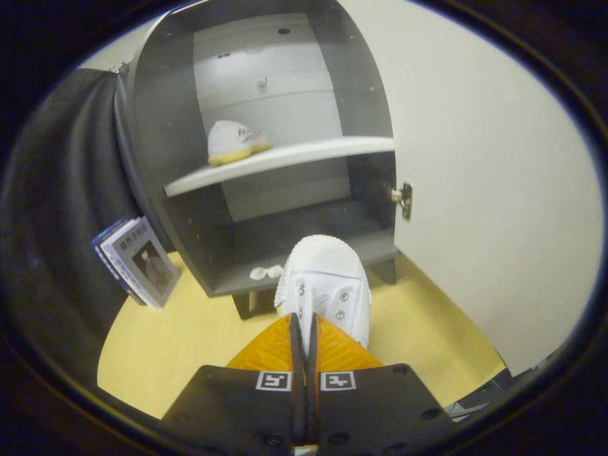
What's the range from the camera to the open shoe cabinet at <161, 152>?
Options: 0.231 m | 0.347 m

0.231 m

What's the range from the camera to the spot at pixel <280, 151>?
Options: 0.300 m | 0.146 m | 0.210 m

0.300 m

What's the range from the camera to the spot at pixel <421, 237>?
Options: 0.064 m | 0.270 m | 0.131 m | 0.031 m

0.270 m

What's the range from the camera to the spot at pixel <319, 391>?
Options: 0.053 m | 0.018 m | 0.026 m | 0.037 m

0.053 m

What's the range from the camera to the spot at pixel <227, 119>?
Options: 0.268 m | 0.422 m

0.422 m

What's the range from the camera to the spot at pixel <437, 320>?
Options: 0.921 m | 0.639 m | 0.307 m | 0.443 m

0.307 m

